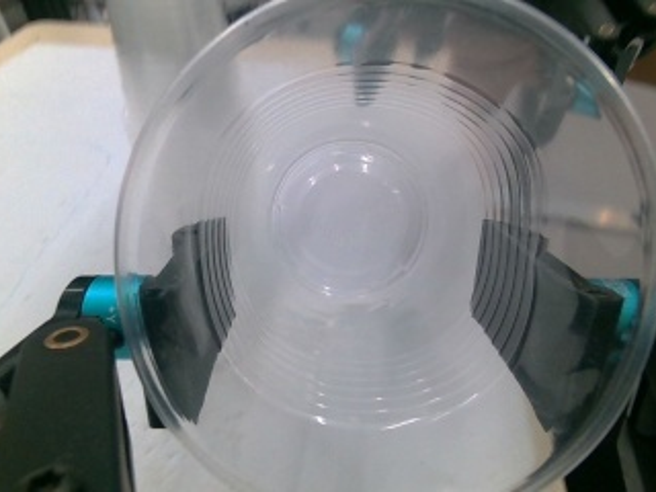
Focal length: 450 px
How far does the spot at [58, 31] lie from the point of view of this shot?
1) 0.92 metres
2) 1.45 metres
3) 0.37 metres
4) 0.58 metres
4) 0.58 metres
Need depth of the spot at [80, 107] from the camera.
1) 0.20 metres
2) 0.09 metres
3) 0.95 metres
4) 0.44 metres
4) 0.44 metres
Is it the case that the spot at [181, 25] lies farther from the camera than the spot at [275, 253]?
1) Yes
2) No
1) Yes
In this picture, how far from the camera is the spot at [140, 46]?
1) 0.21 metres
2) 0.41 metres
1) 0.21 metres
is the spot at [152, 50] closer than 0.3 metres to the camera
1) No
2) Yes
2) Yes
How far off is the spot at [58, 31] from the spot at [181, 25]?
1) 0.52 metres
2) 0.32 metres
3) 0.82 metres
1) 0.52 metres
